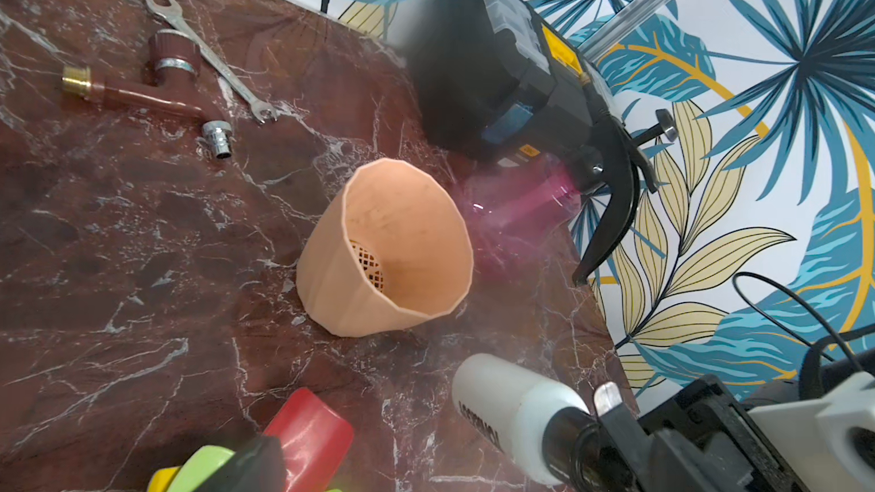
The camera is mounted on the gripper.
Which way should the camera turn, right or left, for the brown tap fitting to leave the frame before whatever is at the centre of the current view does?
Right.
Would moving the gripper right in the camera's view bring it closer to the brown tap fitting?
No.
